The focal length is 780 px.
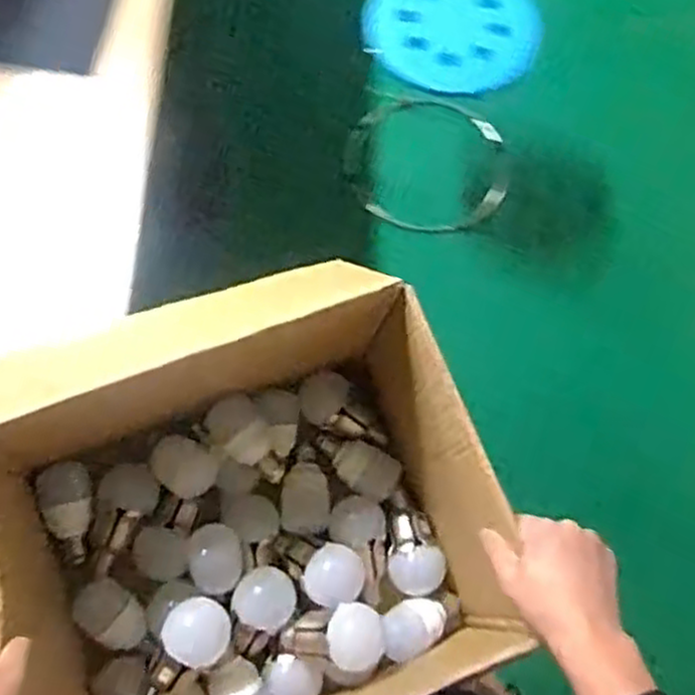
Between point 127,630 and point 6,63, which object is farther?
point 6,63

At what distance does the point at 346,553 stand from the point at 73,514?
0.265m

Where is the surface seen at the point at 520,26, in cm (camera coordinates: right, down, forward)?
(34.8, -64.5, 153.7)

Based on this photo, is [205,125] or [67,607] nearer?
[67,607]

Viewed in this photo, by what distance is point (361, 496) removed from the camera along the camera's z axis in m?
0.834

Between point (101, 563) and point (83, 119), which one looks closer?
point (101, 563)

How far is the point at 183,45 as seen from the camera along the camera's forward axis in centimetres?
187.7

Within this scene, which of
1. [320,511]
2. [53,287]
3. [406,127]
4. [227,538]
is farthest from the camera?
[406,127]

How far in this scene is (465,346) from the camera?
201.2 centimetres

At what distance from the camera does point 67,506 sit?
29.77 inches

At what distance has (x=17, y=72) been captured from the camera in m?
1.058

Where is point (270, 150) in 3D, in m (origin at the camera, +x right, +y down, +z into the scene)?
(-0.204, -0.520, 2.050)

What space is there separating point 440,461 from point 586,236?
1468mm

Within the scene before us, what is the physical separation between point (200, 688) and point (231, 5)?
1.637m

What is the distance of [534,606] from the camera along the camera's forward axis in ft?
1.882

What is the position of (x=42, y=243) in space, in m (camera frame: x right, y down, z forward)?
(-0.408, -0.139, 1.055)

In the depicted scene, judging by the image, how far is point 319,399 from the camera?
32.42 inches

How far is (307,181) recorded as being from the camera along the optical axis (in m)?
2.089

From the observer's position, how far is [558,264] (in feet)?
6.547

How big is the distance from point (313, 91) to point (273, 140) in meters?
0.165

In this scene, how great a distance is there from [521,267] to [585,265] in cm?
18.3

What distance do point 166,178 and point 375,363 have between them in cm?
133.3

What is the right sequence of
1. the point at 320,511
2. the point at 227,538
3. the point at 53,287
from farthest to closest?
the point at 53,287 > the point at 320,511 > the point at 227,538
